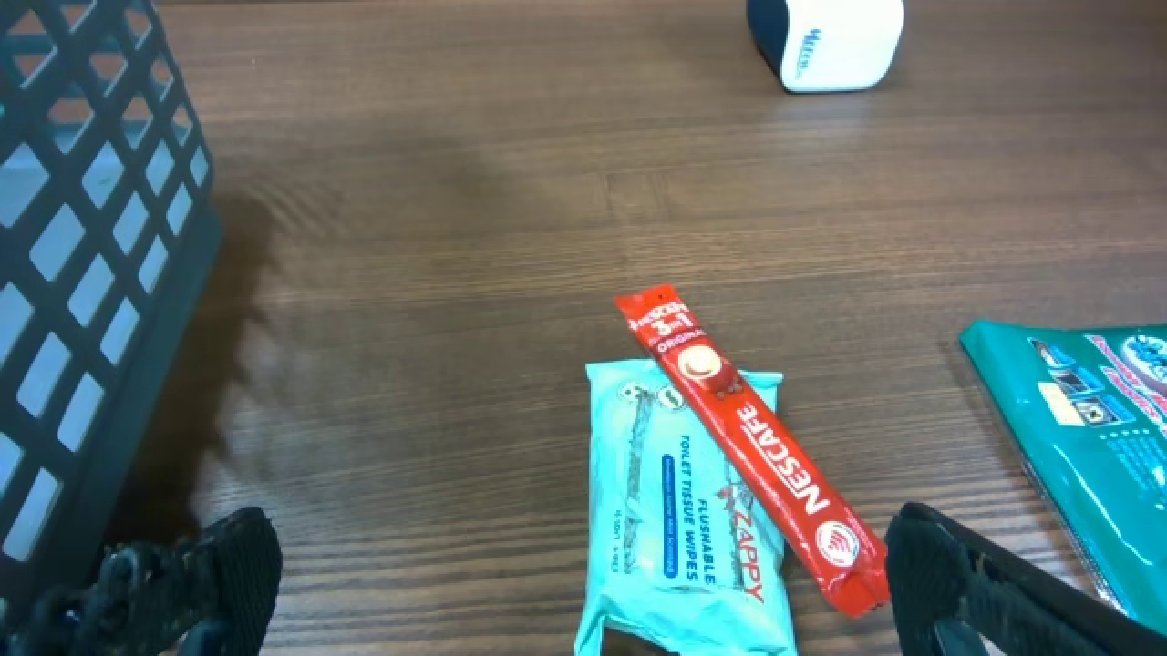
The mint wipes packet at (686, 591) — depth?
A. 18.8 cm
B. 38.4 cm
A
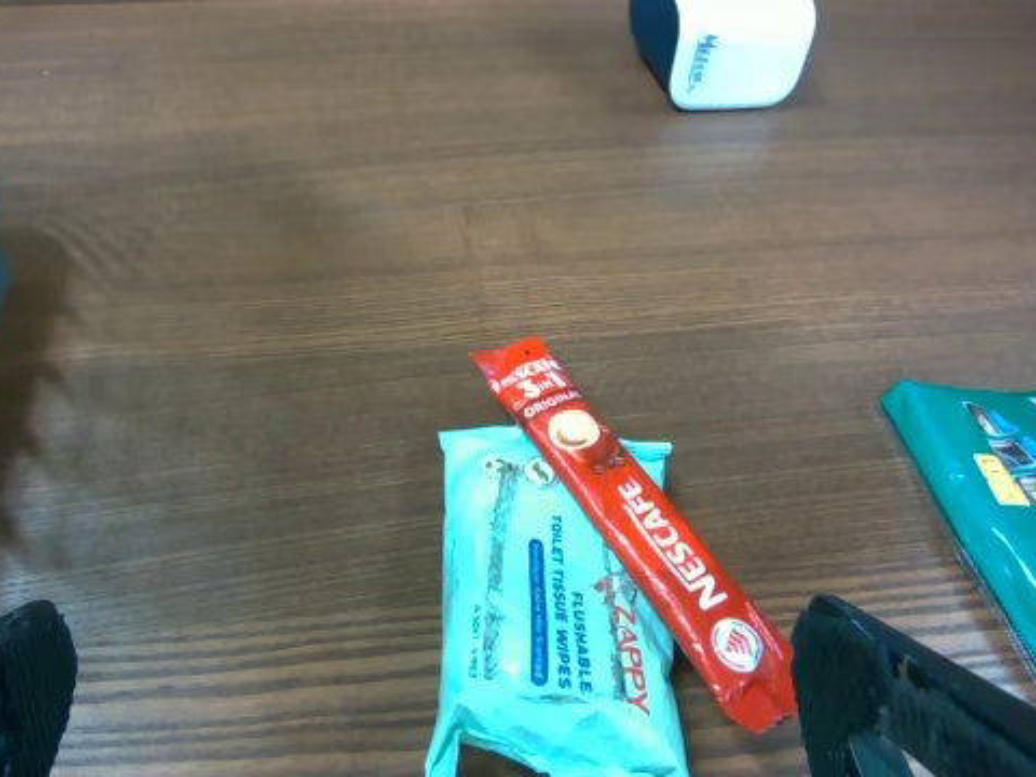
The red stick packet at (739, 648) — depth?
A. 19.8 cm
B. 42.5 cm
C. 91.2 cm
A
